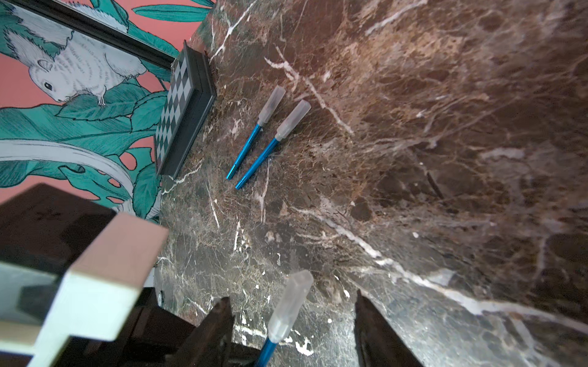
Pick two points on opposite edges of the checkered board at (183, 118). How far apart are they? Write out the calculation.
Physical span: about 25.2 cm
Edge pixels: (170, 175), (200, 53)
Span in pixels = sqrt((200 - 170)^2 + (175 - 53)^2) = 126 px
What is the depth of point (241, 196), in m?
0.279
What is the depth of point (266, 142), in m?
0.246
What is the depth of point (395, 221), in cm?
13.8
